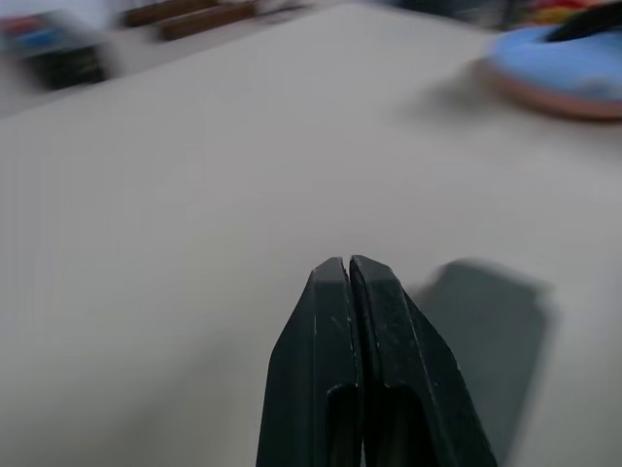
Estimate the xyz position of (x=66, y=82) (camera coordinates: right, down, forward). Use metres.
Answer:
(-0.294, -0.184, 0.453)

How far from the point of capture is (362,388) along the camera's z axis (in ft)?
0.197

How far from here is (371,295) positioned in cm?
7.2

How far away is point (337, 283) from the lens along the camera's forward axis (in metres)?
0.078

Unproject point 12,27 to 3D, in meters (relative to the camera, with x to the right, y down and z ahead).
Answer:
(-0.382, -0.265, 0.481)

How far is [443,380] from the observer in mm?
59

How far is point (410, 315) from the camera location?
7.0cm

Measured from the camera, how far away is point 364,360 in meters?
0.064

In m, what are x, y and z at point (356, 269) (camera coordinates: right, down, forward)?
(0.010, 0.007, 0.082)

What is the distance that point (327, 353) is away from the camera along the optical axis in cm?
6.2

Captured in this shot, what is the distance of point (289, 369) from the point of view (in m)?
0.061

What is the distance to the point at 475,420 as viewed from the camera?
0.180 feet
